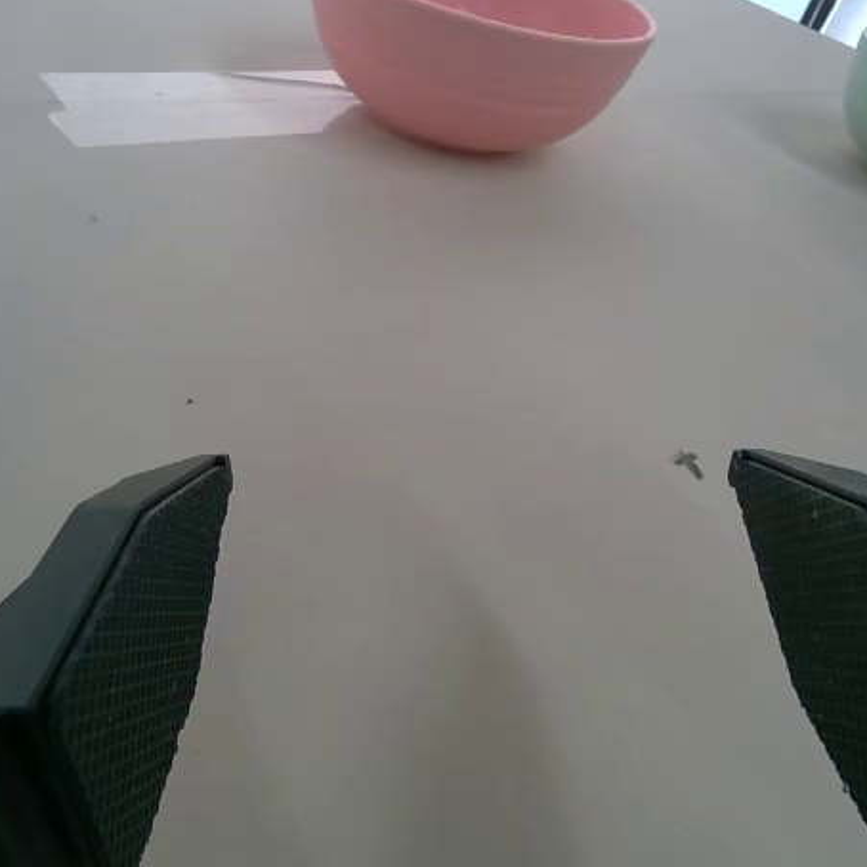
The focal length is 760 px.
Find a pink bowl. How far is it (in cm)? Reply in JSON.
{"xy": [480, 42], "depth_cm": 24.7}
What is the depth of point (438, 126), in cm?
28.6
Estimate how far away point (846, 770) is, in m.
0.076
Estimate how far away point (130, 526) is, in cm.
7.4
